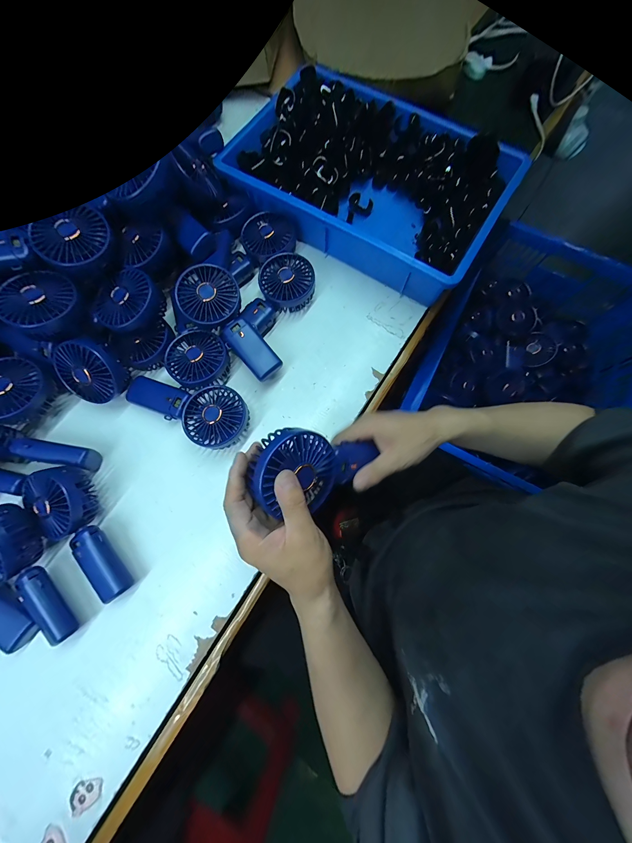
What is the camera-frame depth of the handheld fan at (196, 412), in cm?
41.7
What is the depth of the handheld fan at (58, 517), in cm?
36.3
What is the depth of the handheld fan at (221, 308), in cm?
42.2
